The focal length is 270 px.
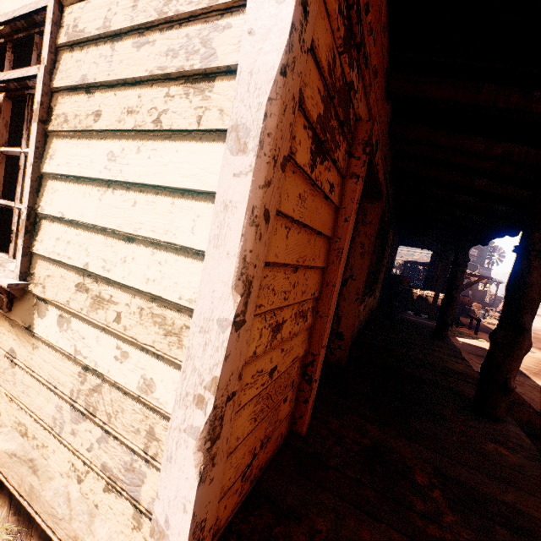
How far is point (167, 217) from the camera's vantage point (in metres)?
1.05

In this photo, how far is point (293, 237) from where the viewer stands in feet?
4.28

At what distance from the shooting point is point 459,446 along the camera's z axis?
7.63 ft

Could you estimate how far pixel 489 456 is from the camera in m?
2.26

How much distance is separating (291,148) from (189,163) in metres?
0.39

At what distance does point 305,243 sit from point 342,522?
4.90ft

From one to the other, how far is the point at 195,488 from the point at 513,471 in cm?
264

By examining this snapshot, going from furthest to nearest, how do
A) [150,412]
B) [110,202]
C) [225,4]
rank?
[110,202], [150,412], [225,4]

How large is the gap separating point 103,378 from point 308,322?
47.8 inches

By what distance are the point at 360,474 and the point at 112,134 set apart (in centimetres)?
240

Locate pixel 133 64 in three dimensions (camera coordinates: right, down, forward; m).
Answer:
(-0.58, -0.87, 1.14)

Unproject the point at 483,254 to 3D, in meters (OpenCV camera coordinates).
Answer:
(25.11, -1.94, 31.83)

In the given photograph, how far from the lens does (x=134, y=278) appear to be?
112 cm

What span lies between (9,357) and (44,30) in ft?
6.13

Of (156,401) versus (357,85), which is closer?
(156,401)

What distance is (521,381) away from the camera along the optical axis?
7801 millimetres

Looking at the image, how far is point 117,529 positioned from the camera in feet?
3.79

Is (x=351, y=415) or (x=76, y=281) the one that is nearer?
(x=76, y=281)

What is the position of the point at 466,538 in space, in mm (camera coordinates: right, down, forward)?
(1070, 1462, 1479)

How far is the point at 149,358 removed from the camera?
1.10 meters

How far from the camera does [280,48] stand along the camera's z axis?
837 mm

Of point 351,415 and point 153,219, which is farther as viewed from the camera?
point 351,415

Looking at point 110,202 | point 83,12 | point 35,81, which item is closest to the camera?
point 110,202
